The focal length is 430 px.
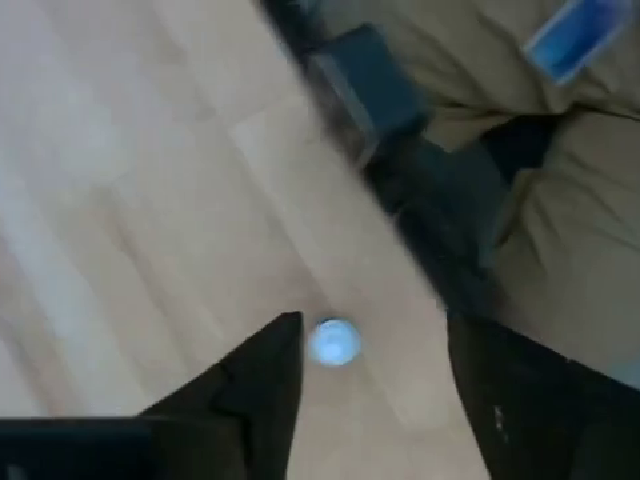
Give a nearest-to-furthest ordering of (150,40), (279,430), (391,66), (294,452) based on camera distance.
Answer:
(279,430) → (391,66) → (294,452) → (150,40)

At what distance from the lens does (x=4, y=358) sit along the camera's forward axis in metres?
0.202

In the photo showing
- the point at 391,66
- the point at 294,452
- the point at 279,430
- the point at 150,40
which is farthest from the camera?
the point at 150,40

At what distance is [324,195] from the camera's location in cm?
20.7

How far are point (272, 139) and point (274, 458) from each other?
16.1 centimetres

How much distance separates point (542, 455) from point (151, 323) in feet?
0.583

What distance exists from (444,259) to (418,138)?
64 mm

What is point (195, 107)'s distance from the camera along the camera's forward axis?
0.697ft

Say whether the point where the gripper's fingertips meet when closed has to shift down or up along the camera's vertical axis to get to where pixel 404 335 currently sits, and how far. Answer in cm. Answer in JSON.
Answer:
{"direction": "down", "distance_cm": 2.4}

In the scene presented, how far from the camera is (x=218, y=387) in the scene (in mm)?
66

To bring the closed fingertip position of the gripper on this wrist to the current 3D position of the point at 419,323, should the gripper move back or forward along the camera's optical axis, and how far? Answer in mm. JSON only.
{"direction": "forward", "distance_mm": 92}

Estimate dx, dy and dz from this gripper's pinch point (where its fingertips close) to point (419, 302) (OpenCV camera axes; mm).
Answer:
(33, 9, 93)

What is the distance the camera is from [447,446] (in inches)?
7.68

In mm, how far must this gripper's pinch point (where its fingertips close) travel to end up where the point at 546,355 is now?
43

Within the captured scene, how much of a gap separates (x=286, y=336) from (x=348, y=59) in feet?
0.374

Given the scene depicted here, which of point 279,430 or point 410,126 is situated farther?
point 410,126

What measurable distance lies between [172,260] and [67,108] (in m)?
0.092

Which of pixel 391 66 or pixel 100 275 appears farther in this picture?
pixel 100 275

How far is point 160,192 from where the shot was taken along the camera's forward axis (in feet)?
0.684

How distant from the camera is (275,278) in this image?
204 millimetres

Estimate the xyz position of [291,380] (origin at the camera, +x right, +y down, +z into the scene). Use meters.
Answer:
(-0.006, 0.029, 0.088)

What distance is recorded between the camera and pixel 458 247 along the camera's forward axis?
0.205m

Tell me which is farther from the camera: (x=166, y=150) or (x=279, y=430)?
(x=166, y=150)

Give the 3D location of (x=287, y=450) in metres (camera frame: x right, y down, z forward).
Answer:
(-0.007, 0.042, 0.087)

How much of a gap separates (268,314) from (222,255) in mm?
35

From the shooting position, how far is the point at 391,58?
0.160 m

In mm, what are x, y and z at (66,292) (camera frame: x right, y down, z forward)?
(-119, 25, 204)
